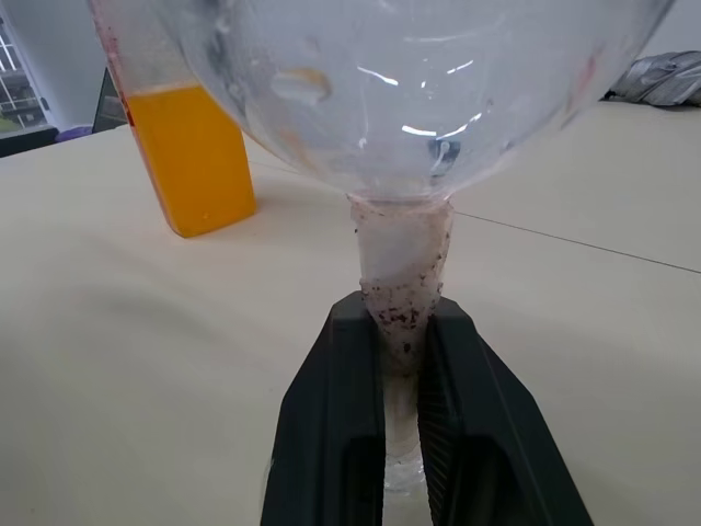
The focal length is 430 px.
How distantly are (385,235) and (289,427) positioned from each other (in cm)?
3.3

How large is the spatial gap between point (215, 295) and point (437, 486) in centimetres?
16.6

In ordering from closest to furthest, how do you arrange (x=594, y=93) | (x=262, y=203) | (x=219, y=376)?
1. (x=594, y=93)
2. (x=219, y=376)
3. (x=262, y=203)

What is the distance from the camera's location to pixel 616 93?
0.422 metres

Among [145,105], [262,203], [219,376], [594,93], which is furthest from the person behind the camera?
[262,203]

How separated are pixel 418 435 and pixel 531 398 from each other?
0.024 metres

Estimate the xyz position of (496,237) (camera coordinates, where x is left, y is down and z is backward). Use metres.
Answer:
(-0.079, -0.013, -0.226)

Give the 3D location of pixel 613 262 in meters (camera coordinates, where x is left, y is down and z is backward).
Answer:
(-0.120, 0.000, -0.191)

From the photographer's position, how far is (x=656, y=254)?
19.2cm

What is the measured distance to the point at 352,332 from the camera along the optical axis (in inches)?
2.85

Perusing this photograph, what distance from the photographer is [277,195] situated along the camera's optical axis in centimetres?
32.8

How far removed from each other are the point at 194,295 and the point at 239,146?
10.7 cm

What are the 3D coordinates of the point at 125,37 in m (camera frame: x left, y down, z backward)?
(0.113, -0.115, -0.217)

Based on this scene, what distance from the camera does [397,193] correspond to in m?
0.067

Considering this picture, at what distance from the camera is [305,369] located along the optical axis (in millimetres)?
69

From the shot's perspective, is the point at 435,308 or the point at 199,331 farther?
the point at 199,331

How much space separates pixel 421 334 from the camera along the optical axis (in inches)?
2.96

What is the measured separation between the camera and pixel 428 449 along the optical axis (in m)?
0.073

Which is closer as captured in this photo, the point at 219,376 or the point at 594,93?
the point at 594,93

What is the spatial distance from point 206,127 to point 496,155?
0.228 metres

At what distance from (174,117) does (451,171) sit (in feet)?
0.740

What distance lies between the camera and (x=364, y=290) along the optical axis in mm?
77
